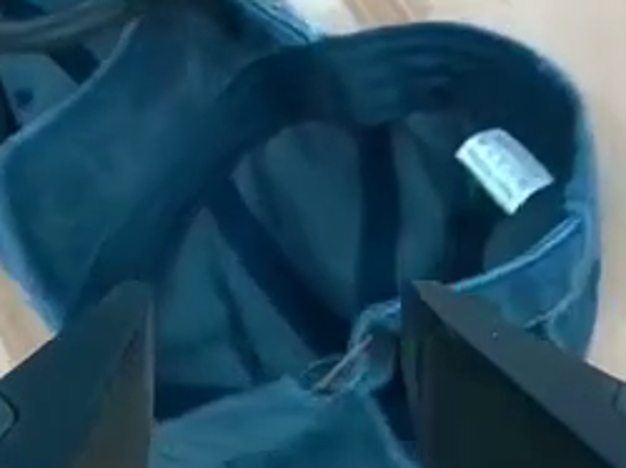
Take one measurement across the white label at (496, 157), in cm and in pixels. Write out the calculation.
Physical size ≈ 2.7 cm
Opposite edges: (476, 135), (529, 195)
Size in pixels = √((529 − 476)² + (195 − 135)²) = 80 px
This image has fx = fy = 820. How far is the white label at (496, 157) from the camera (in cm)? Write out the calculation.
Depth = focal length × physical size / size in pixels = 820 × 2.7 / 80 = 27.7 cm
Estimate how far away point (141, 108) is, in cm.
33.2
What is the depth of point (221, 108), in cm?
33.4
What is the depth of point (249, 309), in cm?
32.5
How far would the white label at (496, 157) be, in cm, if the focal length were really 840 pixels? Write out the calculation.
Depth = focal length × physical size / size in pixels = 840 × 2.7 / 80 = 28.4 cm
